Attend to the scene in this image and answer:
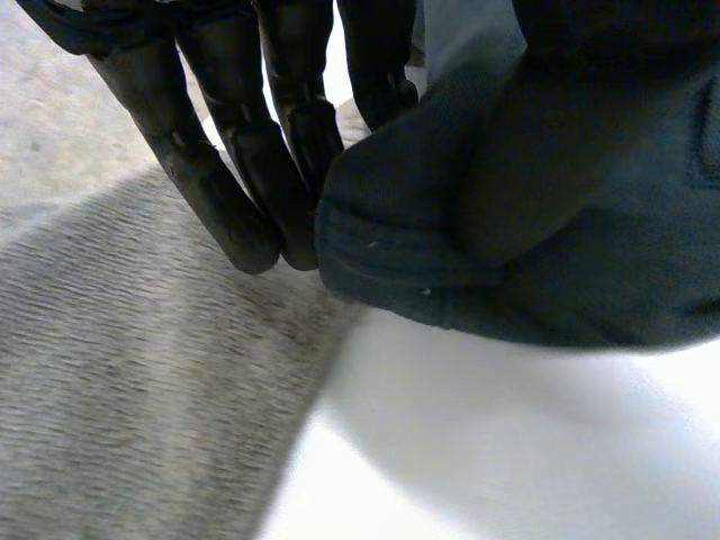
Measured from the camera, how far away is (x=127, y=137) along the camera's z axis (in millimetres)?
477

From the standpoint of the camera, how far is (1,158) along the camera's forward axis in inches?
16.50

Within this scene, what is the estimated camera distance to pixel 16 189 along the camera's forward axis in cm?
43.1

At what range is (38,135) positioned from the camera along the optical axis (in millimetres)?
431

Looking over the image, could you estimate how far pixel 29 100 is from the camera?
421mm

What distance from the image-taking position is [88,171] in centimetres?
46.3
